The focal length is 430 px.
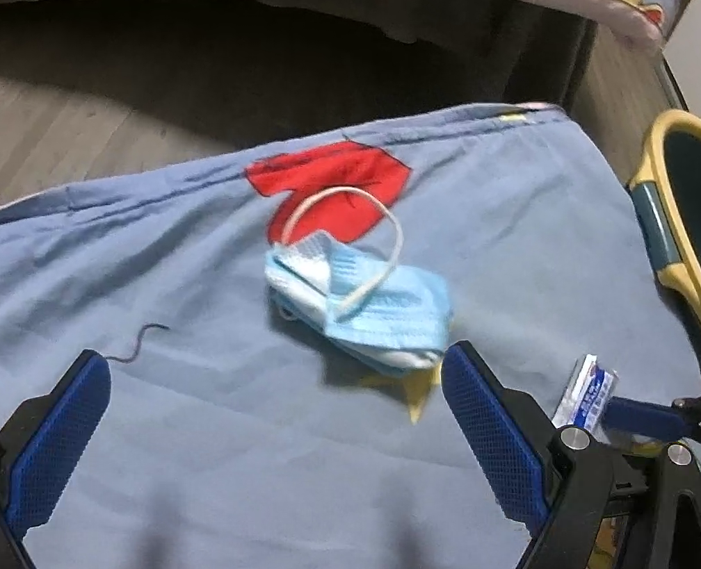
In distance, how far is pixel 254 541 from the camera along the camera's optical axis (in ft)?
0.54

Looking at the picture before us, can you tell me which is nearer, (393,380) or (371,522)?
(371,522)

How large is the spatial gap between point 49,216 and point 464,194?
0.24 meters

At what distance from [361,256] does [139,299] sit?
0.11 m

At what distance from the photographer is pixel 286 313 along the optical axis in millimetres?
204

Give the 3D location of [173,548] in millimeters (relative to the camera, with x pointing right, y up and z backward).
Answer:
(-73, -123, -155)

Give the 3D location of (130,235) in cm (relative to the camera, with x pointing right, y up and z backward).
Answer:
(-10.9, 2.3, -19.3)

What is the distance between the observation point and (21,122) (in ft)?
1.56

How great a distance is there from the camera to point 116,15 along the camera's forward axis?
1.915 ft

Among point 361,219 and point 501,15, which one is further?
point 501,15

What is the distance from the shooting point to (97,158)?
0.47m

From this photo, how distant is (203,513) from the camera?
16.5 centimetres

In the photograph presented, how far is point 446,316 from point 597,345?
0.386 ft

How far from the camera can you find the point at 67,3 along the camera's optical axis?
585 millimetres

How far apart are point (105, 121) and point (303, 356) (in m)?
0.51

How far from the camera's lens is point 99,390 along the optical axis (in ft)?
0.32

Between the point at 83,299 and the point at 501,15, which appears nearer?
the point at 83,299

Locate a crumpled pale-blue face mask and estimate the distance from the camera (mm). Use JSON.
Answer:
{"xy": [358, 307], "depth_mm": 184}
